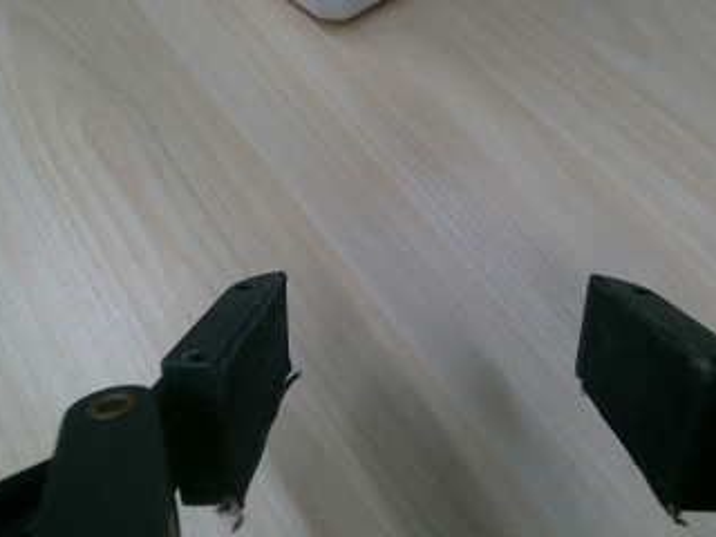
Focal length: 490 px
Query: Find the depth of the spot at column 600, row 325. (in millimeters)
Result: 89 millimeters
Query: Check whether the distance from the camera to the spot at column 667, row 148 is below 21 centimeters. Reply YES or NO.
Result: YES
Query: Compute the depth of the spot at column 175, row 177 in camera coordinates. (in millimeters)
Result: 150 millimeters
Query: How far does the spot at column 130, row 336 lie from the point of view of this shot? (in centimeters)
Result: 13.4 centimeters
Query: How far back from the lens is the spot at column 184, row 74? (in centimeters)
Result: 16.4 centimeters
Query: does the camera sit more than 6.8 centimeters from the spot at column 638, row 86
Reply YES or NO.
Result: YES
